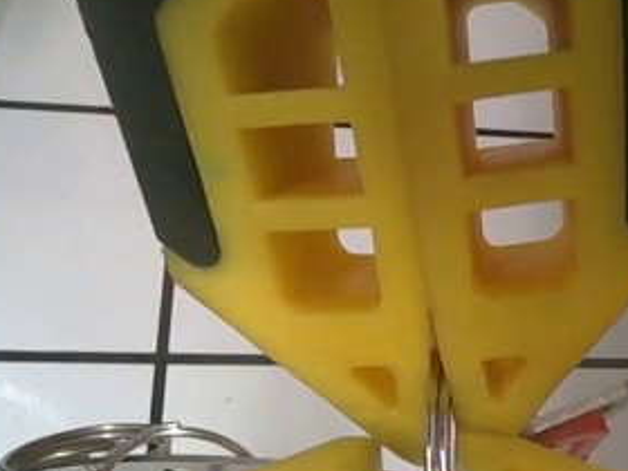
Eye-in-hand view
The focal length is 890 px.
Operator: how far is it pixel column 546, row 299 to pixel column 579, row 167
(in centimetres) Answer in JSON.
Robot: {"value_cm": 1.5}
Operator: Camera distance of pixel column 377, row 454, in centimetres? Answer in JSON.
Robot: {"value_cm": 8.7}
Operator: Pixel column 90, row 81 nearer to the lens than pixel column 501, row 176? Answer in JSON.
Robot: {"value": false}
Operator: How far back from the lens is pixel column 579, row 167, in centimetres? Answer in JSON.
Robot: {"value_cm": 7.8}
